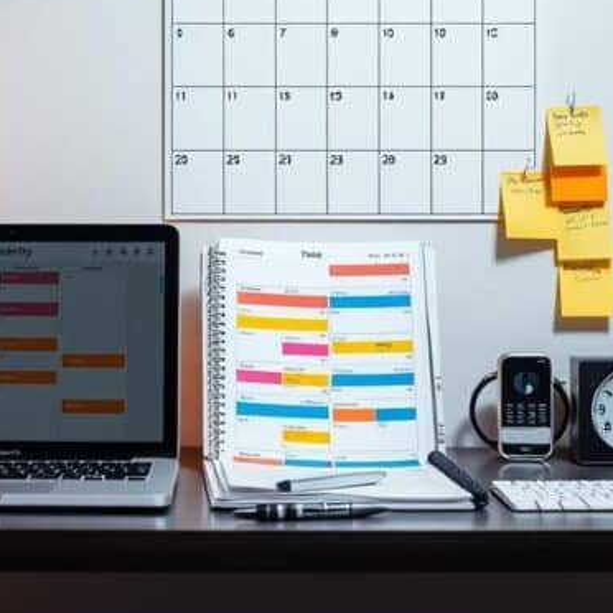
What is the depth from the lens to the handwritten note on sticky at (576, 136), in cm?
155.0
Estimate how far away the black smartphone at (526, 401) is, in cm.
144.8
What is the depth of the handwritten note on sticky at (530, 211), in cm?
156.0
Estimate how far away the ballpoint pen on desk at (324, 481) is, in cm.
124.7
